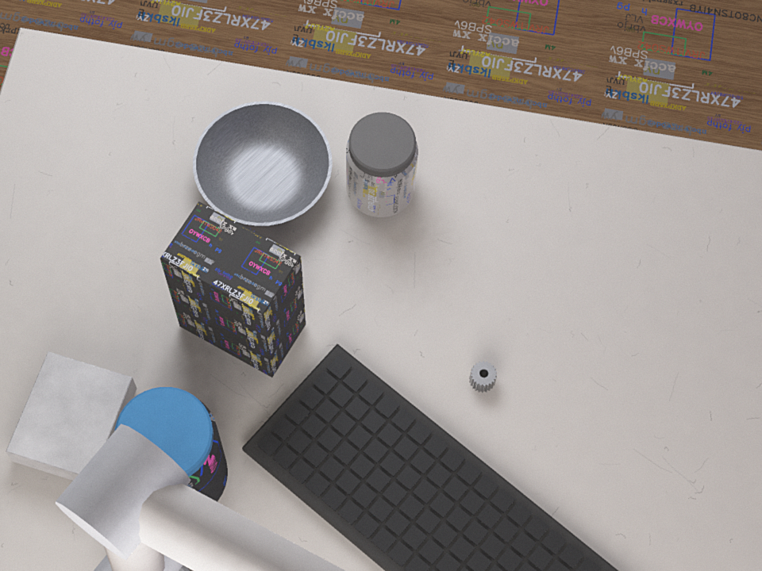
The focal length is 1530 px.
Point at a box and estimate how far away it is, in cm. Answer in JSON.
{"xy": [68, 415], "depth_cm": 134.8}
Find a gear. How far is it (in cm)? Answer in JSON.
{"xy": [484, 372], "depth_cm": 139.4}
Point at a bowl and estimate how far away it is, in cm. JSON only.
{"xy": [262, 163], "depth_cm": 147.8}
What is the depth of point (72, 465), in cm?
133.1
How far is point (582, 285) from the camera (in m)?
1.441
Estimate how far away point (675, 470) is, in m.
1.375
